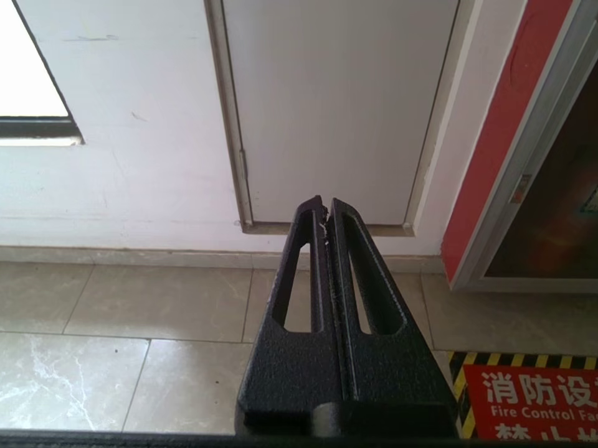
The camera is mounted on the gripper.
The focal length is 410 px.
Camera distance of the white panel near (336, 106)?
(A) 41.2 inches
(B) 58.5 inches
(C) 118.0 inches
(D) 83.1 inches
A
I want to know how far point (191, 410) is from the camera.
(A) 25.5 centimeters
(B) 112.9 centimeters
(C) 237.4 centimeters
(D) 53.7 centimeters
B
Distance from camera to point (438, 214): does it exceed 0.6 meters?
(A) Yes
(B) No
A
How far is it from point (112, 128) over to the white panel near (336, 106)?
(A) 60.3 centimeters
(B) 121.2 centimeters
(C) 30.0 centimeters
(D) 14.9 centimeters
A
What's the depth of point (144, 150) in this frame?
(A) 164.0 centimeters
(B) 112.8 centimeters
B
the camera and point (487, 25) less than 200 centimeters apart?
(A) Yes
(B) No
A
